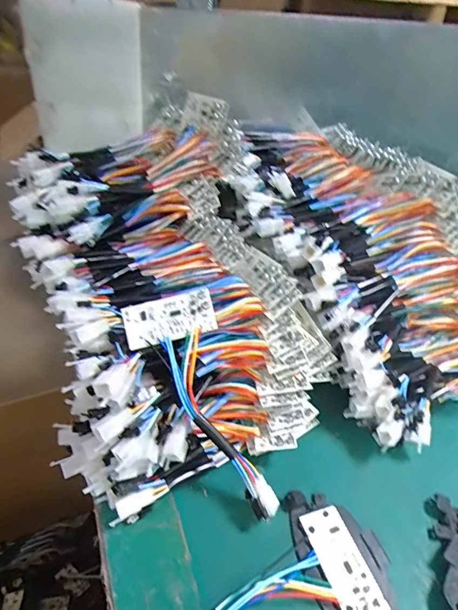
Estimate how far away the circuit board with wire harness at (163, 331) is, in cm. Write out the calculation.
Edge pixels: (190, 290), (266, 519)
Real size ≈ 21.6 cm
Size in the image = √((266 - 190)² + (519 - 290)²) = 241 px
Focal length ≈ 410 px
Depth = focal length · real size / size in the image = 410 · 21.6 / 241 = 36.7 cm
